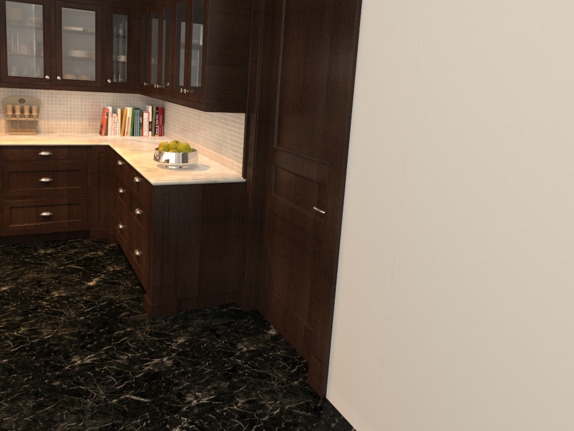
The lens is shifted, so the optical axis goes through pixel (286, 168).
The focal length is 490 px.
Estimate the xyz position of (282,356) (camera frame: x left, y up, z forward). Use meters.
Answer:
(0.02, -1.09, 2.86)

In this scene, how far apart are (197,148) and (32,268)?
1.58 metres

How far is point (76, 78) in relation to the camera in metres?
4.56

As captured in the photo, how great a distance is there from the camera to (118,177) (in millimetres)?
4197

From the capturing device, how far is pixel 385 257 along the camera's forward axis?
2.08m

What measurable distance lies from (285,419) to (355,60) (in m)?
1.70

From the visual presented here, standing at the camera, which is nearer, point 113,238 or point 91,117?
point 113,238

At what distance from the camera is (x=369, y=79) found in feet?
7.05

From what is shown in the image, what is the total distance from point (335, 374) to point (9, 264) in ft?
9.29

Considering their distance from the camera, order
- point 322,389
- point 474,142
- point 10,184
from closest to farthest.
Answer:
point 474,142, point 322,389, point 10,184

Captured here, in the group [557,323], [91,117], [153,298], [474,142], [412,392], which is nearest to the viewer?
[557,323]

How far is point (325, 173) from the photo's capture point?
2613 mm

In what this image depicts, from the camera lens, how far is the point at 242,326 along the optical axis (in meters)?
3.18

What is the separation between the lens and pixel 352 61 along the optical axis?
87.1 inches

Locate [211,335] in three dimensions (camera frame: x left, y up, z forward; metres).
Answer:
(0.47, -1.02, 3.04)

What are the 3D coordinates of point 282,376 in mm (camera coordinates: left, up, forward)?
(23, -1120, 2673)

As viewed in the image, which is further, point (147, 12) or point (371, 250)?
point (147, 12)

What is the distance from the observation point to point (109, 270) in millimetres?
3916

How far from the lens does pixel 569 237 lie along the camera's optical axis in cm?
138

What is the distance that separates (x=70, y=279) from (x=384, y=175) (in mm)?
2712

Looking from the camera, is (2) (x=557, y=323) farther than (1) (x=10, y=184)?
No

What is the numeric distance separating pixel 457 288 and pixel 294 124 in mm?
1484

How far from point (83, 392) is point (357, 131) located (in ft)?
6.03
